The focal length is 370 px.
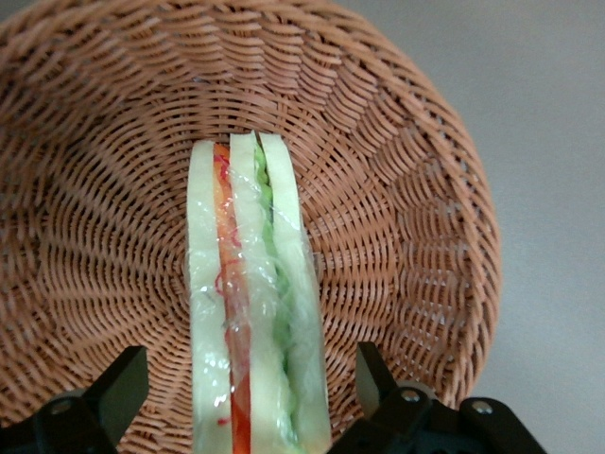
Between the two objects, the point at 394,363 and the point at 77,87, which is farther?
the point at 394,363

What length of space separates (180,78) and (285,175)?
0.274ft

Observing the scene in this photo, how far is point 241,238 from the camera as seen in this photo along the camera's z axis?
14.7 centimetres

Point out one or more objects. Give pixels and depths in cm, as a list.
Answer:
- sandwich (253,312): 13.0 cm

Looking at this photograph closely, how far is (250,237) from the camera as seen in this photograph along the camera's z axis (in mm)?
148

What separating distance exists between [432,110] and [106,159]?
0.174m

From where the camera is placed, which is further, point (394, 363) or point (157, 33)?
point (394, 363)

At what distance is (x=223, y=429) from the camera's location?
0.381 feet

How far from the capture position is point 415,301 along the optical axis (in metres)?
0.217

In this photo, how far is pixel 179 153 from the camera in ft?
0.674

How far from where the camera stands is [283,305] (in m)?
0.134

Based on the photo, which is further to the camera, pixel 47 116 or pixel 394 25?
pixel 394 25

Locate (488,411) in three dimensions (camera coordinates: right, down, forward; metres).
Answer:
(0.049, 0.048, 0.098)

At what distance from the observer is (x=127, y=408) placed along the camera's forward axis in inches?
5.08

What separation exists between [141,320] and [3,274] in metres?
0.077

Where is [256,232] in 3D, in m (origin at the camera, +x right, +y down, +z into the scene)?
(-0.020, 0.000, 0.150)

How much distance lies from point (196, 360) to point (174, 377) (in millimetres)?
126

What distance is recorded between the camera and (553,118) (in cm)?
22.5
